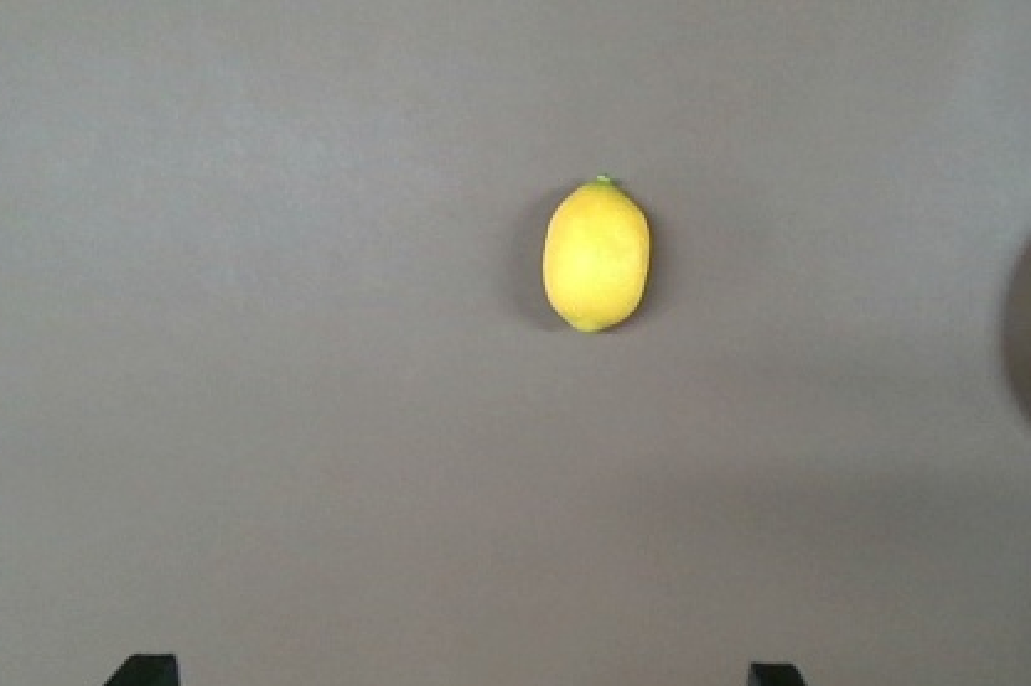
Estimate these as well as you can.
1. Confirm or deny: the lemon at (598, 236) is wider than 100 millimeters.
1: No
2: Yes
1
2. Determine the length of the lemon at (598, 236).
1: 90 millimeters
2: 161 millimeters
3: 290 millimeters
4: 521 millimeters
1
